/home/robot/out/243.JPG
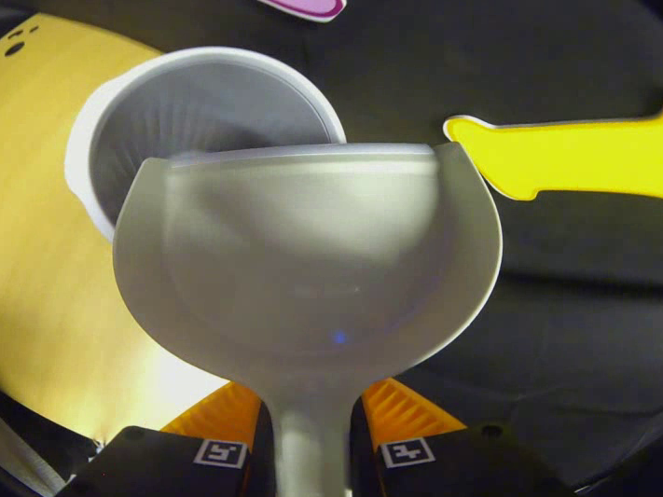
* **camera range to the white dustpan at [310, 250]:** 17.8 cm
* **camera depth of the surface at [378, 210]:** 18.1 cm
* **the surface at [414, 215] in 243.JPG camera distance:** 18.0 cm
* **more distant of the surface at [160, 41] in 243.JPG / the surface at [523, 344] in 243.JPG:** The surface at [523, 344] in 243.JPG
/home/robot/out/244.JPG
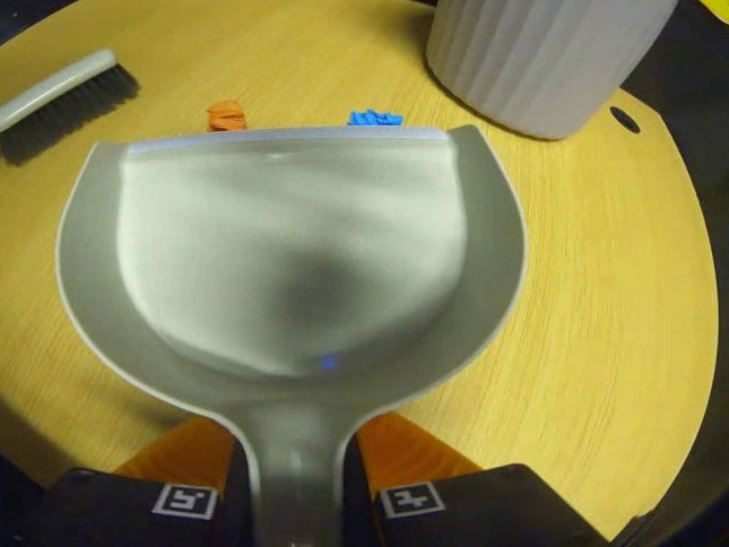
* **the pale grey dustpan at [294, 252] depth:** 17.3 cm
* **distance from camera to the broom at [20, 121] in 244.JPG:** 15.9 cm
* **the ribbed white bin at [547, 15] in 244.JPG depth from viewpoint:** 16.5 cm
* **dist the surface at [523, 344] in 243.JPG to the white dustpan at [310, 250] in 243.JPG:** 58.4 cm
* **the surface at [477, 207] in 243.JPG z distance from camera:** 15.6 cm
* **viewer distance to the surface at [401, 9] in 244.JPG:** 38.2 cm
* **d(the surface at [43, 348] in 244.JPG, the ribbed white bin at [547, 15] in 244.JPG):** 41.7 cm
